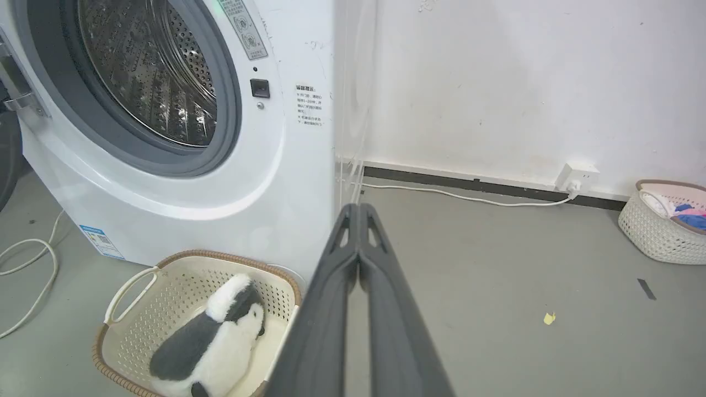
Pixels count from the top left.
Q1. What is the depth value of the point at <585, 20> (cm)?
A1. About 62.3 centimetres.

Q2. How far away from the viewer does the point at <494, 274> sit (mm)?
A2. Depth: 700 millimetres.

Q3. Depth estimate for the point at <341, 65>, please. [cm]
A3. It's 31.3 centimetres away.

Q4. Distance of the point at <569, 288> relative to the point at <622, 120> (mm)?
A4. It comes to 505 millimetres.

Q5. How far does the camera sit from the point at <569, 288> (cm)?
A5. Its depth is about 67.2 centimetres.

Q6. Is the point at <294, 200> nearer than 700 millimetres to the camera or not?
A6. yep

